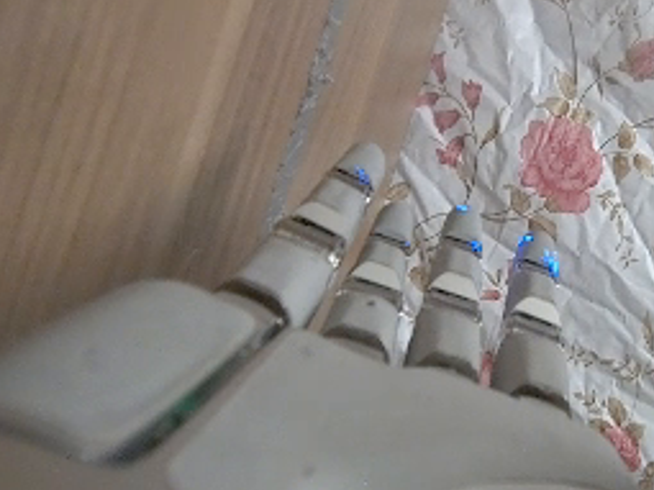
Camera-wise, the point at [78, 11] or the point at [409, 162], which is closer?
the point at [78, 11]
Which is further into the scene, the point at [26, 96] or the point at [550, 168]?
the point at [550, 168]
Find the distance between the point at [639, 378] and the camera.
approx. 46.7 centimetres
In terms of distance to the camera, which is greater: the point at [211, 29] or the point at [637, 65]?
the point at [637, 65]
